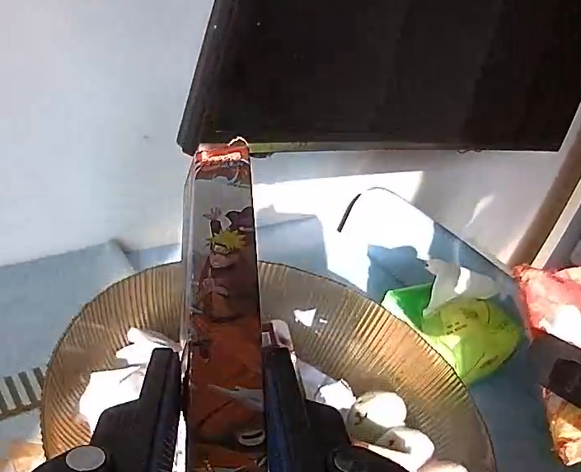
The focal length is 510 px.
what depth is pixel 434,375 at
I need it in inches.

13.2 inches

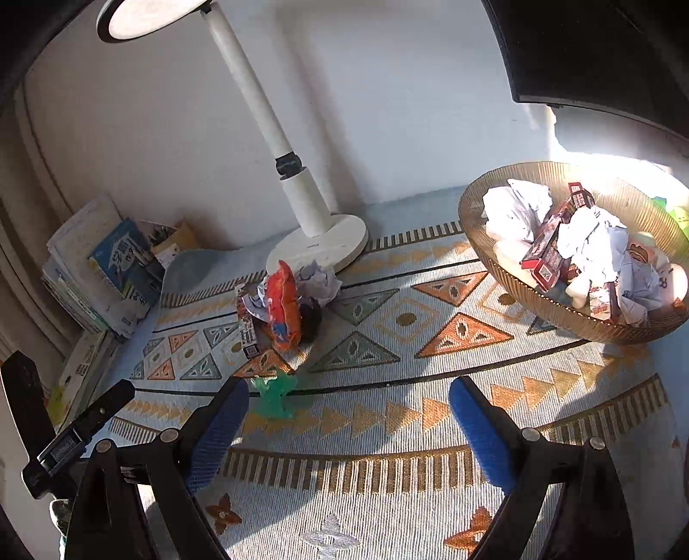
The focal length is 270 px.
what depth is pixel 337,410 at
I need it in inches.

7.9 inches

